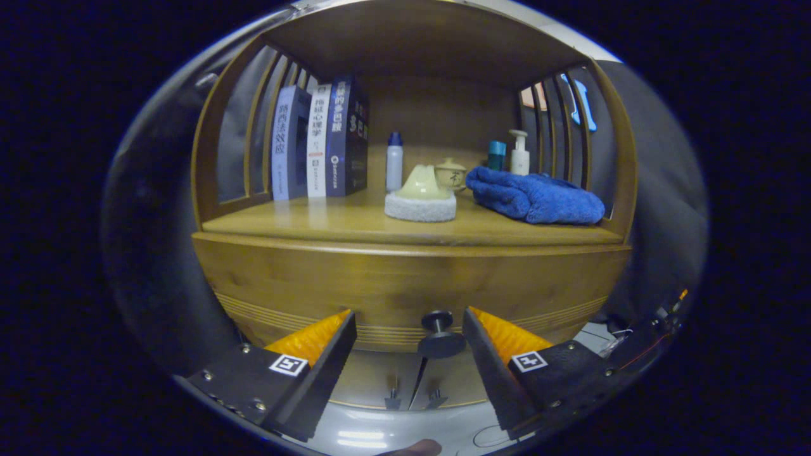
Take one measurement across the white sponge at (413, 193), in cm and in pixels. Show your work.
Actual size ≈ 6.9 cm
Opposite edges: (388, 193), (453, 193)
Apparent size = 453 − 388 = 65 px
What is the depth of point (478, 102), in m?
0.41
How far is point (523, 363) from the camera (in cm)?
6.2
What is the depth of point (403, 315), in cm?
16.4
